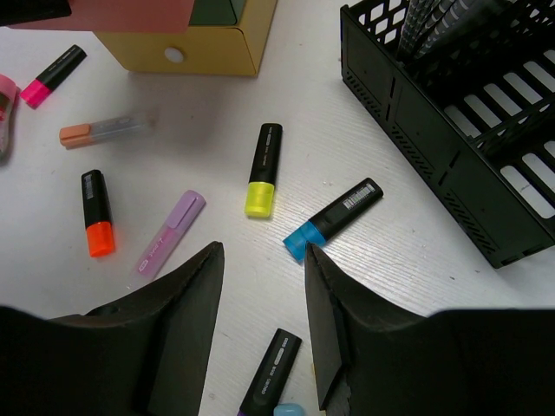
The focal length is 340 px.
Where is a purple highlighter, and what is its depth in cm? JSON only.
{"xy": [192, 203], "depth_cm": 35.1}
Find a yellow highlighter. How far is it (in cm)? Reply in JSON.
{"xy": [266, 155], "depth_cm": 35.4}
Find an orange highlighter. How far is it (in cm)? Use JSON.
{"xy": [93, 185], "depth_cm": 38.5}
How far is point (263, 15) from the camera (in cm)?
40.0
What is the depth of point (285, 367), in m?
0.285
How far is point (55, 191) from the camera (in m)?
0.409
